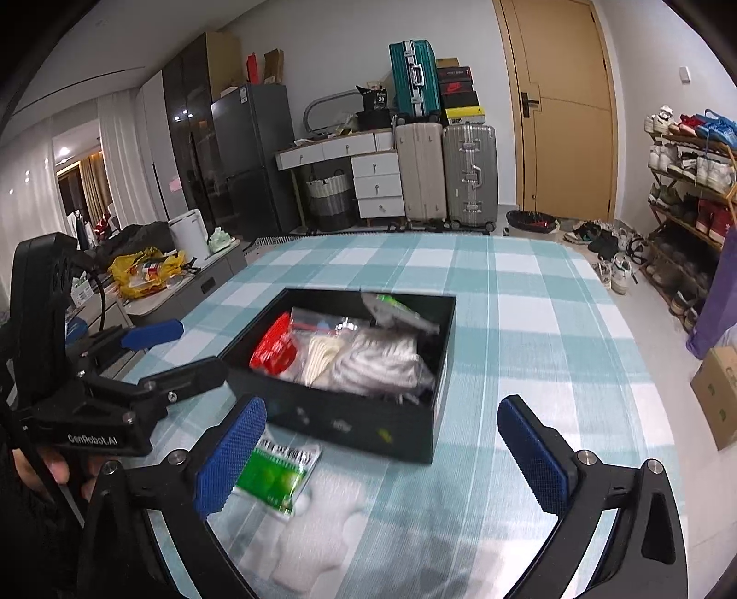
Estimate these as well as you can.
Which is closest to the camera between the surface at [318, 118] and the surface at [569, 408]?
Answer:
The surface at [569, 408]
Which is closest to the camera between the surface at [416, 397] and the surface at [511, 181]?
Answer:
The surface at [416, 397]
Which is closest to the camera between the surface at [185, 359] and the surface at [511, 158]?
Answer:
The surface at [185, 359]
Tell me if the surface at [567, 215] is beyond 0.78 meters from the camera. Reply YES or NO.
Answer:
YES
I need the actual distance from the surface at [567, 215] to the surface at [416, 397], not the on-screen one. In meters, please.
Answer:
2.49 meters
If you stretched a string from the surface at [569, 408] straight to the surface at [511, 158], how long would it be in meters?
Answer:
2.25 meters
